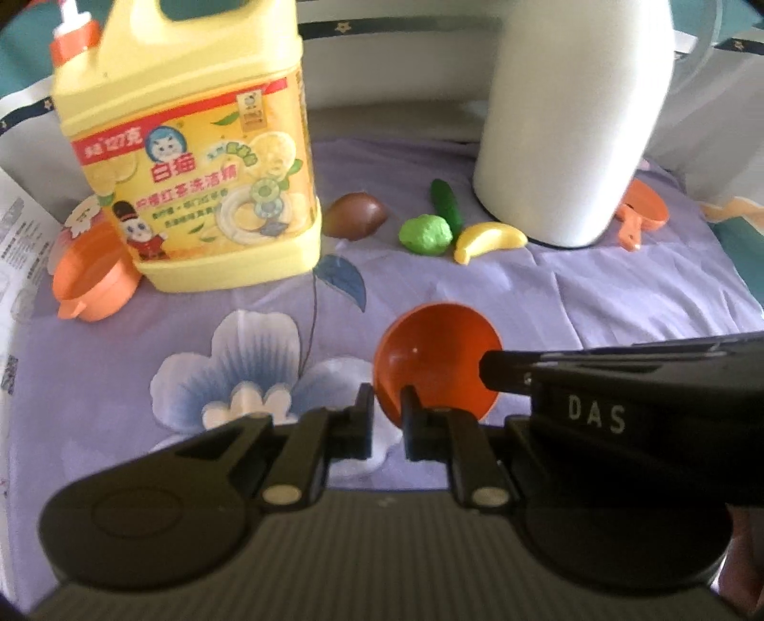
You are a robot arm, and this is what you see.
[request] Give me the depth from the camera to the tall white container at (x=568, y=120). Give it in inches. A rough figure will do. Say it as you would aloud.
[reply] Eight inches.
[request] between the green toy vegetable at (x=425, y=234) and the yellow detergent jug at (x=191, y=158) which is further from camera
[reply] The green toy vegetable.
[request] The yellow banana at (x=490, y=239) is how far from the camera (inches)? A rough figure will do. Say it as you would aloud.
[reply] Ten inches.
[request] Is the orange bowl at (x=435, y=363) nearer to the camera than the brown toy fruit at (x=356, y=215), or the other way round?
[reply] The orange bowl.
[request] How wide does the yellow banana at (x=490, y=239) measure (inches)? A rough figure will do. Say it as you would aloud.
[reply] One inch.
